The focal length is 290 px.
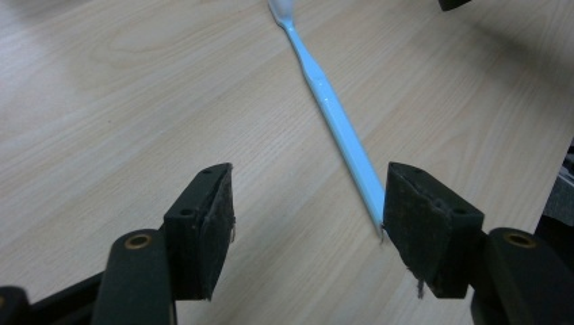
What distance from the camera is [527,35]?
0.833 feet

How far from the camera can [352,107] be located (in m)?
0.188

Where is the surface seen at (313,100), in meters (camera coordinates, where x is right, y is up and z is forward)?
(0.016, 0.039, 0.185)

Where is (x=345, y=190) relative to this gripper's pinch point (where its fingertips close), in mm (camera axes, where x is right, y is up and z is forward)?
(23, -8, 48)

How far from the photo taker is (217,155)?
0.158m

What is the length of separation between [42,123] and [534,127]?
0.306 meters

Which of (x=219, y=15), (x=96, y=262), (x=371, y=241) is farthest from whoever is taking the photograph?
(x=219, y=15)

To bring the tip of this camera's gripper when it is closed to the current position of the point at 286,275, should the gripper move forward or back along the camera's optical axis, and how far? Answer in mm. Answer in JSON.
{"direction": "forward", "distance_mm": 24}

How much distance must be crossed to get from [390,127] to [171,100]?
0.134 m

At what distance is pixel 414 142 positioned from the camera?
0.603ft

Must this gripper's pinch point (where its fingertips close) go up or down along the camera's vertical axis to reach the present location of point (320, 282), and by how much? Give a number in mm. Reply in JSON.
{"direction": "down", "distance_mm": 49}

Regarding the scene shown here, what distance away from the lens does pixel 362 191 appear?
0.514 feet

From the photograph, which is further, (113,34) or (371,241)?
(113,34)

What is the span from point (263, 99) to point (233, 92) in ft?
0.060

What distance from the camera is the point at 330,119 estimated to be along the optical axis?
0.174 m

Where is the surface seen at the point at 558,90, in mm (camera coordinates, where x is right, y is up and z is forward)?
(213, 57, 229)

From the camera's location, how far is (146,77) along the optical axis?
0.172 meters

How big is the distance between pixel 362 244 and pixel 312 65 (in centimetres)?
11.5

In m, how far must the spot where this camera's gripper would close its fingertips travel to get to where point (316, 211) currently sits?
0.044

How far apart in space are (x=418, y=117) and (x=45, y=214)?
213mm

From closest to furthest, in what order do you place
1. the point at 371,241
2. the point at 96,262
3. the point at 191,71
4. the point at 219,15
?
the point at 96,262
the point at 371,241
the point at 191,71
the point at 219,15

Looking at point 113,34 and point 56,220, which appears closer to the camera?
point 56,220

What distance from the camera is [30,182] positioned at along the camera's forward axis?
13.7 centimetres

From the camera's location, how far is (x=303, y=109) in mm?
181

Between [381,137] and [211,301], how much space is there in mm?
130

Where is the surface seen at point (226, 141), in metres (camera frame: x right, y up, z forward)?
(-0.033, 0.012, 0.163)

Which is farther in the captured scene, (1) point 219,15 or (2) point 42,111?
(1) point 219,15
